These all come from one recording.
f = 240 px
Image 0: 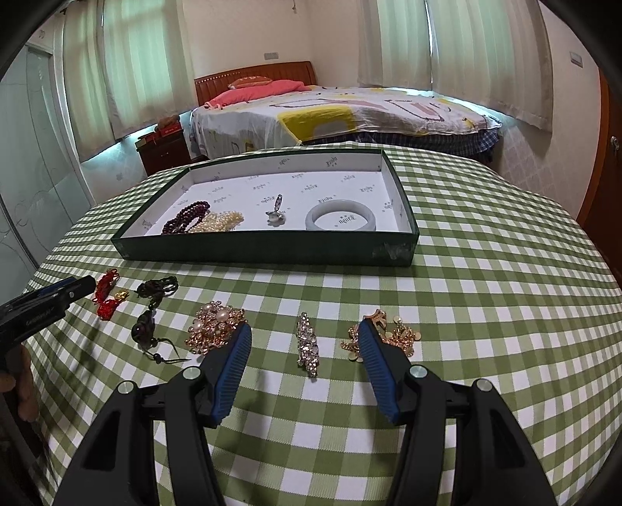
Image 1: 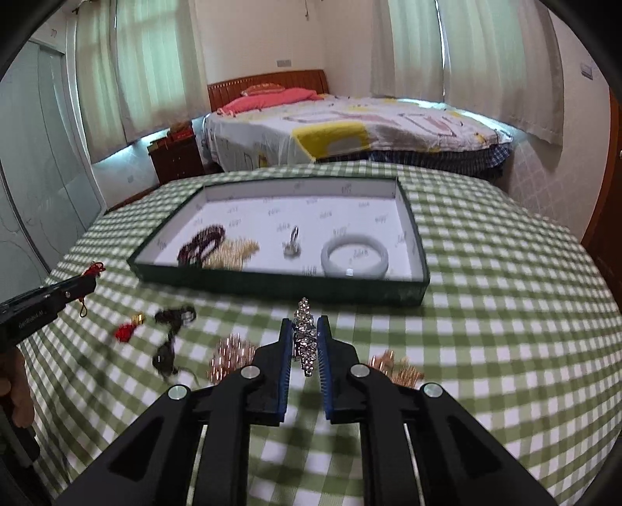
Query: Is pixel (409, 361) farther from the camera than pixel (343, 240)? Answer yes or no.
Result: No.
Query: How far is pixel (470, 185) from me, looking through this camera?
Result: Approximately 40.5 cm.
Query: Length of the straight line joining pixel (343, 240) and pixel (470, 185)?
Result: Approximately 38.4 cm.
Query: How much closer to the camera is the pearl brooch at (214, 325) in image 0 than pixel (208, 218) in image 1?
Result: 20.0 cm.
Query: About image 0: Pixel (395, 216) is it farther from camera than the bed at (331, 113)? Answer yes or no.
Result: No.
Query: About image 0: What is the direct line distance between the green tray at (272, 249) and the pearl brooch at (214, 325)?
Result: Approximately 7.6 cm.
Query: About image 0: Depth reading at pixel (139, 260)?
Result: Approximately 23.7 cm.
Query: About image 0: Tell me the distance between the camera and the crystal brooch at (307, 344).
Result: Approximately 14.1 cm.
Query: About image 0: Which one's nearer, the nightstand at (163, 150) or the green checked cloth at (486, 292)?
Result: The green checked cloth.
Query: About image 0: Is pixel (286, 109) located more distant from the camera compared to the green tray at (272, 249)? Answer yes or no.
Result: Yes.
